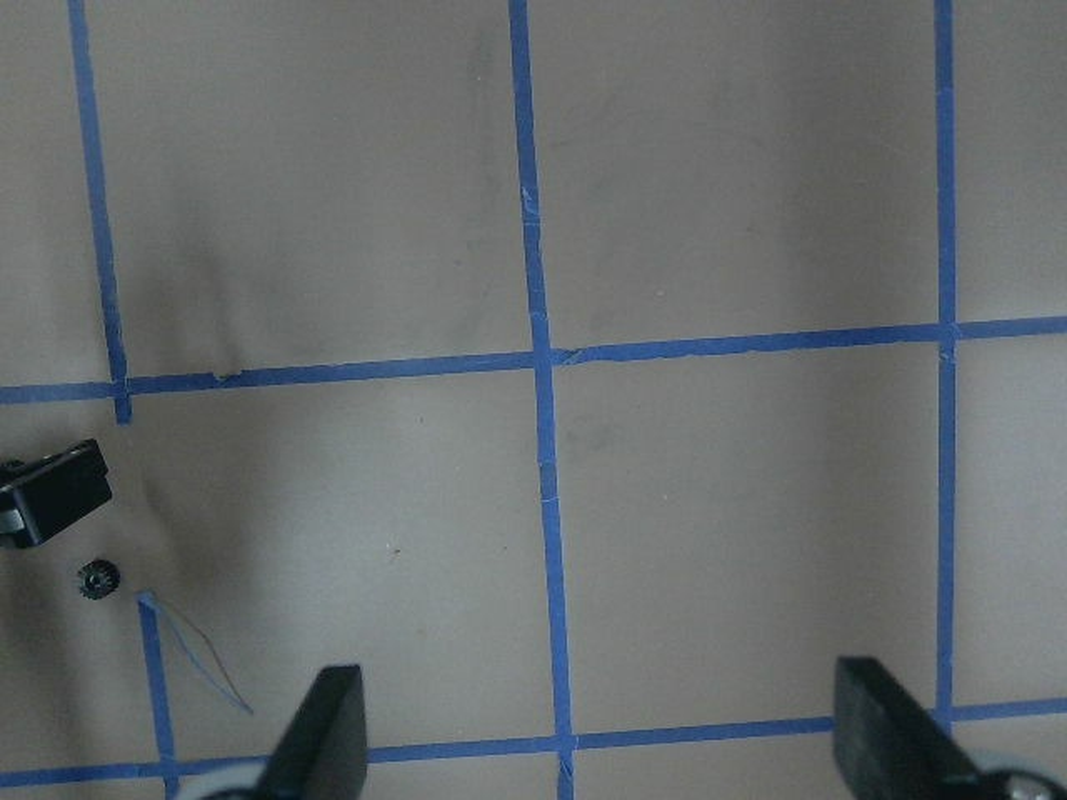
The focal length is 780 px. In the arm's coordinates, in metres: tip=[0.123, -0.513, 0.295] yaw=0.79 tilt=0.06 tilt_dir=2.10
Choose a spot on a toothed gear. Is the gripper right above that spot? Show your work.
Toothed gear: at (97, 579)
Where the gripper would land: (552, 468)
Error right in the image ≈ -0.270 m
Error up in the image ≈ -0.059 m
Image right, in the arm's axes = (cos(yaw), sin(yaw)) = (cos(0.79), sin(0.79)) = (0.704, 0.710)
Image up, in the arm's axes = (-sin(yaw), cos(yaw)) = (-0.710, 0.704)
Move = error right · image right + error up · image up = -0.270 · (0.704, 0.710) + (-0.059) · (-0.710, 0.704) = (-0.148, -0.233) m
Goal = tip + move = (0.123, -0.513) + (-0.148, -0.233) = (-0.025, -0.746) m
Distance to move = √((-0.148)² + (-0.233)²) = 0.276 m
Lined up (within 0.02 m)? 0.276 ≥ 0.02, so no
